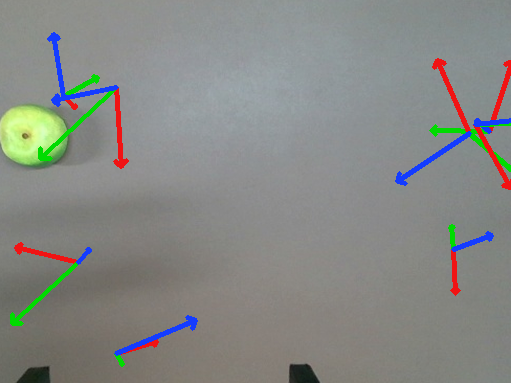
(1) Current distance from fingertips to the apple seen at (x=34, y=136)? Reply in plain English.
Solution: Measured at the fingertips, my distance to the apple seen at (x=34, y=136) is 41.4 centimetres.
